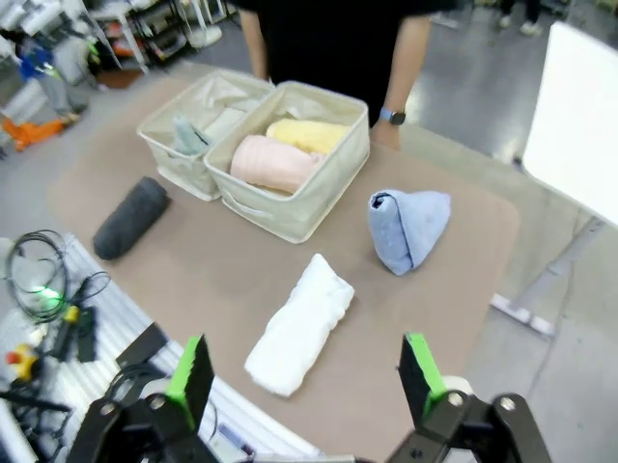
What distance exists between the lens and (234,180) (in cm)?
59.1

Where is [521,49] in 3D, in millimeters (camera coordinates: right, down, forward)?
(1944, -1735, 2465)

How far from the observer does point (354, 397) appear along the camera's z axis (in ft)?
1.698

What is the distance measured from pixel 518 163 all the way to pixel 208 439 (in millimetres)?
2099

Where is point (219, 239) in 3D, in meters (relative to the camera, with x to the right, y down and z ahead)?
(-0.182, 0.001, 0.700)

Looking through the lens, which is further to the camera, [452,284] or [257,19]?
[257,19]

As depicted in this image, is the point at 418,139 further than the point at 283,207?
Yes

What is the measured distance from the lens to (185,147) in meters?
0.660

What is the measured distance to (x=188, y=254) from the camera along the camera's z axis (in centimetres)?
69.2

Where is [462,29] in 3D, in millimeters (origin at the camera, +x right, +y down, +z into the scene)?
(1431, -1967, 2667)

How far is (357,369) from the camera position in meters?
0.540

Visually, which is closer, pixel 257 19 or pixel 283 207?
pixel 283 207

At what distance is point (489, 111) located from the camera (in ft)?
6.829

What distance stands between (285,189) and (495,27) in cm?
337.6

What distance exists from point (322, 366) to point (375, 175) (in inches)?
16.08

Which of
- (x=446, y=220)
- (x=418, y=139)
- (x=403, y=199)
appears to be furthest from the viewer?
(x=418, y=139)

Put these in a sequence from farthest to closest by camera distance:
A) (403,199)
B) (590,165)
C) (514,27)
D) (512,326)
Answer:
(514,27) → (512,326) → (590,165) → (403,199)

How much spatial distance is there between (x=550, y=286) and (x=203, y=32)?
343.4 centimetres

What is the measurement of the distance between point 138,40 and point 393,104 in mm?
2866

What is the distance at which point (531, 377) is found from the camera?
125.7 centimetres

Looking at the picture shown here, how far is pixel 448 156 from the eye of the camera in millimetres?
1908

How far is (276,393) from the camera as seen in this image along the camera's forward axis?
19.29 inches

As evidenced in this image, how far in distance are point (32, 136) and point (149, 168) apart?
2.878 m
